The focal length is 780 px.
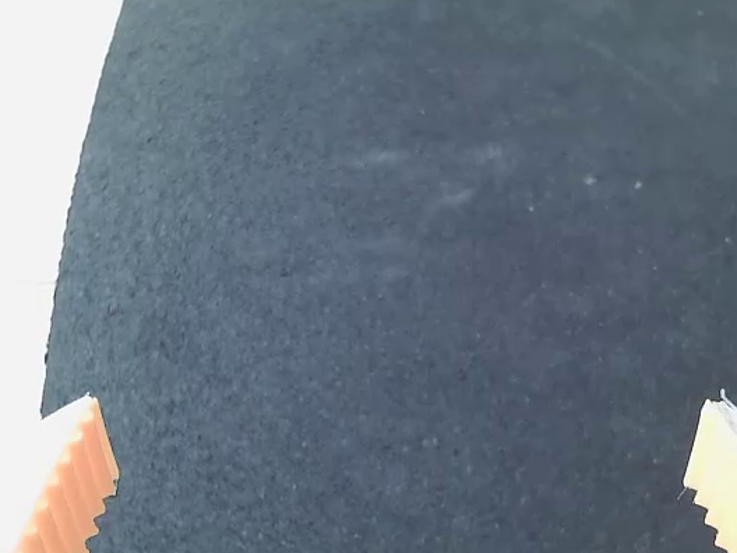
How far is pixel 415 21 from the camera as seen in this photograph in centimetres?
44.3

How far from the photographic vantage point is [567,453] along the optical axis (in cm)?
32.6

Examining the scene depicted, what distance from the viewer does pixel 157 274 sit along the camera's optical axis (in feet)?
1.270

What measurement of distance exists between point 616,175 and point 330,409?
0.189 m

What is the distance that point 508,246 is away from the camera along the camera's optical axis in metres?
0.372

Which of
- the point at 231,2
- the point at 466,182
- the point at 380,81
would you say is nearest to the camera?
the point at 466,182

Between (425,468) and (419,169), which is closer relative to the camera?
(425,468)

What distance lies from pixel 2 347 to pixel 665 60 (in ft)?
1.370

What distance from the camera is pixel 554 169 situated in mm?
388

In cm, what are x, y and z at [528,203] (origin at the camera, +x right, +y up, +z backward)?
(8.0, 3.7, -38.1)

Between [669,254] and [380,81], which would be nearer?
[669,254]

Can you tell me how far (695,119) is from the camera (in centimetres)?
39.3

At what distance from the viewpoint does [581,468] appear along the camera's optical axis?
322 millimetres

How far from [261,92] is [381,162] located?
89 millimetres

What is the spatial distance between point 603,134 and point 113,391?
0.947 ft

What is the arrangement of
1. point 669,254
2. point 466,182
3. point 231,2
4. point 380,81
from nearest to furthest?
point 669,254 → point 466,182 → point 380,81 → point 231,2

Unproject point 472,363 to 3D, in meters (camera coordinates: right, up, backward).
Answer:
(0.047, -0.040, -0.349)

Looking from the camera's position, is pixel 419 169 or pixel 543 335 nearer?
pixel 543 335

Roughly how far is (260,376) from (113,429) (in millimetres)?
80

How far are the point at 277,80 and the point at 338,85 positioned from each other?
3.8 centimetres

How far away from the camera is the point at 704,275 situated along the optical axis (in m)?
0.353

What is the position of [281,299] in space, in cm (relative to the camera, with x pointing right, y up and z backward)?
(-4.2, -1.1, -37.3)

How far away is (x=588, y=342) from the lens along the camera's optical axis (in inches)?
13.64
